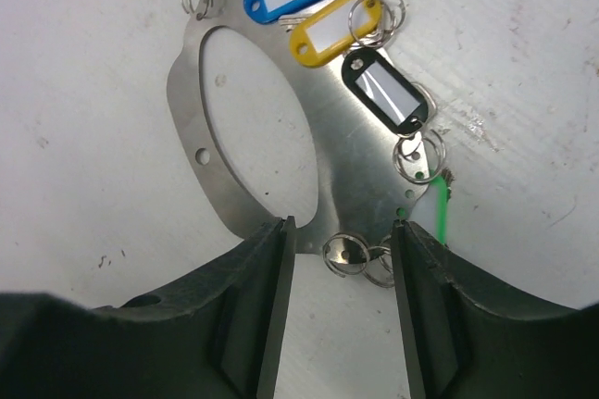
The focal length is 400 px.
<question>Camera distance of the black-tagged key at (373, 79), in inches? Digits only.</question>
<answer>7.6</answer>
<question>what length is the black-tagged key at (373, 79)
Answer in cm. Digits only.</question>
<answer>4.9</answer>
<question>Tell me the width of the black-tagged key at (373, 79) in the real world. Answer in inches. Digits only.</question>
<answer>0.9</answer>
